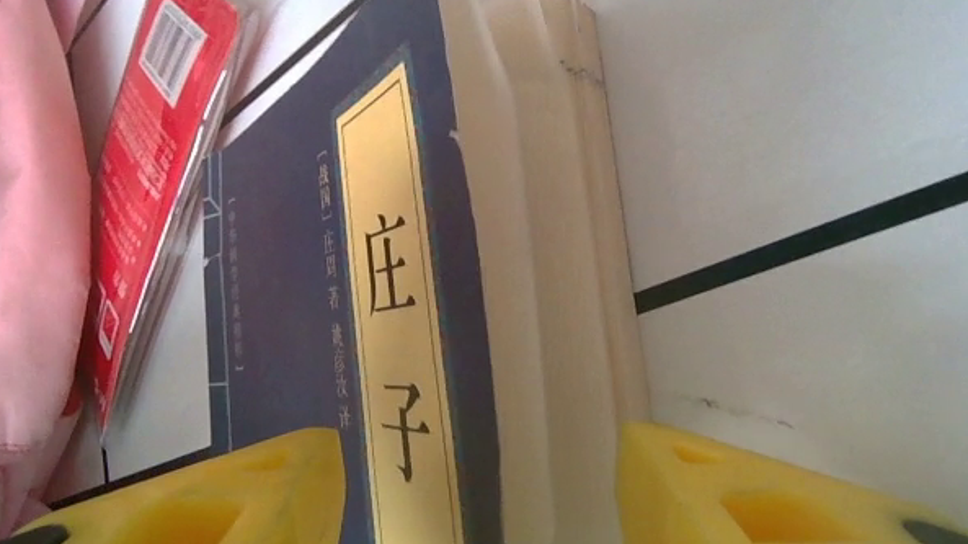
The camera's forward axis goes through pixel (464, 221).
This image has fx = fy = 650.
In inches, how far is the book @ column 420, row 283 from the fingertips along x, y and z, given camera axes x right, y down, z forward? Positive values mean it lies in that axis's positive direction from the fingertips.
Answer:
[-0.4, -1.0, 0.5]
